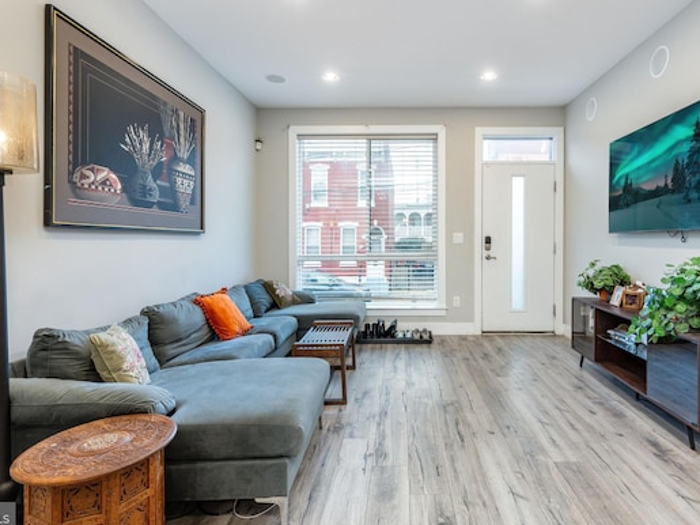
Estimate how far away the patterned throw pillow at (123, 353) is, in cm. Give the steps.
Edge pixels: (116, 323), (140, 384)
Physical size ≈ 31.2 cm
Apparent size = √((140 - 116)² + (384 - 323)²) = 66 px
Focal length ≈ 380 px
Distance = focal length · physical size / apparent size = 380 · 31.2 / 66 = 179.6 cm
